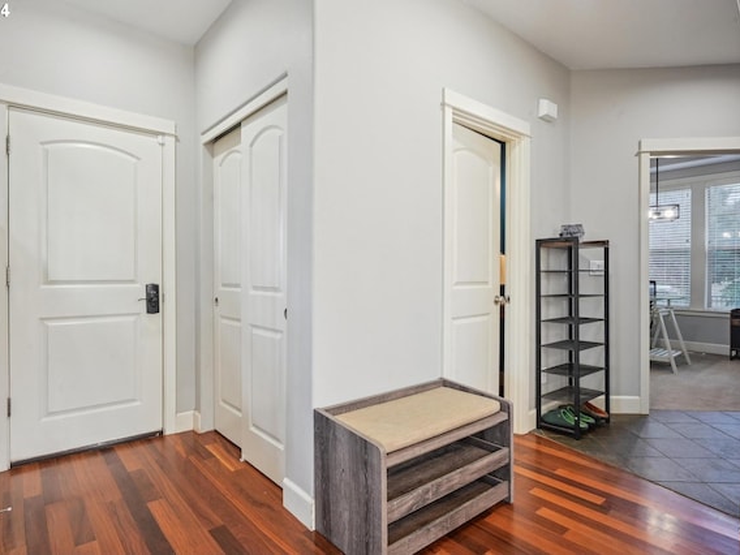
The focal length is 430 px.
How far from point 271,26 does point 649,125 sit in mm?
3072

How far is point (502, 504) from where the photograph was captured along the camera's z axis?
6.86ft

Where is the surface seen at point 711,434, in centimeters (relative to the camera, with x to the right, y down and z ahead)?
(242, 111, 303)

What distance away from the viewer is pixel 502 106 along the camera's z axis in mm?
2863

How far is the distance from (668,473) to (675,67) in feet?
10.2

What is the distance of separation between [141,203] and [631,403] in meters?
4.03

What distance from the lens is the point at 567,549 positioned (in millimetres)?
1748

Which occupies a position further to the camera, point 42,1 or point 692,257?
point 692,257

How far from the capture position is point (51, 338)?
255 centimetres

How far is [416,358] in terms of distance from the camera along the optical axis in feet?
7.59

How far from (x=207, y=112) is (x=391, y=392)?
7.42 feet

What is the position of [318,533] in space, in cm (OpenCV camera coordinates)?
(-23, 112, 187)

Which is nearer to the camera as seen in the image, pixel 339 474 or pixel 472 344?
pixel 339 474

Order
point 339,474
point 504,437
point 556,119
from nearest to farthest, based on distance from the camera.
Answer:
point 339,474
point 504,437
point 556,119

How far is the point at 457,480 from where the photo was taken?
187 centimetres

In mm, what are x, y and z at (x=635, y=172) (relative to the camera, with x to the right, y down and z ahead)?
(2165, -857, 3496)

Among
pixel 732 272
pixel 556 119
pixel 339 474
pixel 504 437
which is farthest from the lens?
pixel 732 272

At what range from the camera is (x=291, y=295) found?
2058 mm

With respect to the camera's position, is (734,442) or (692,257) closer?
(734,442)

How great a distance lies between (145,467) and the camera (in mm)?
2462

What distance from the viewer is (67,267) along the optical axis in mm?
2605

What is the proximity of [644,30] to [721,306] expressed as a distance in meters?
4.70

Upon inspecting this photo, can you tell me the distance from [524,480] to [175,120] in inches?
127
